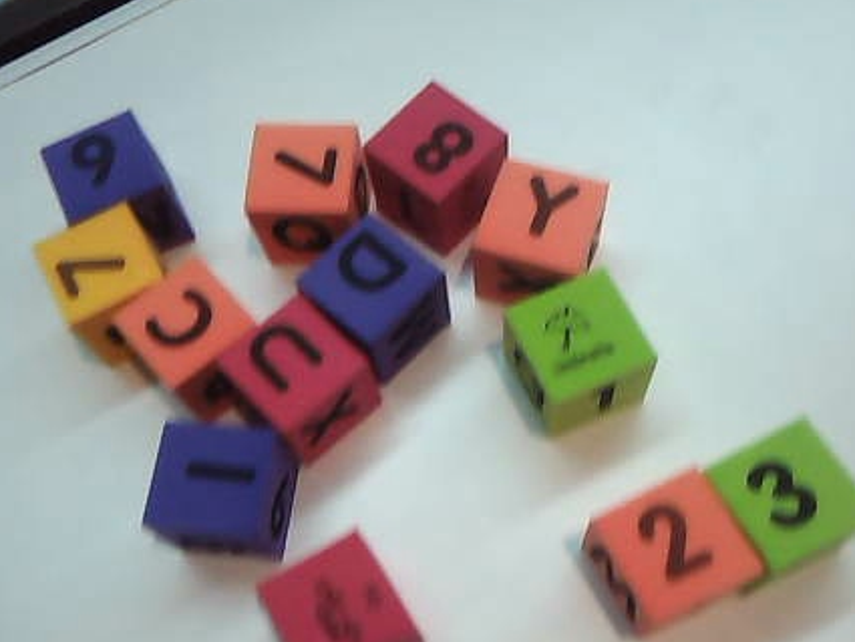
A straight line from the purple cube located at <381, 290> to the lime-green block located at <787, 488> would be 7.6 in long.
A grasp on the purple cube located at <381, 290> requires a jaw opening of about 2.6 in.
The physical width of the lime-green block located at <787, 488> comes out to 1.9 in.
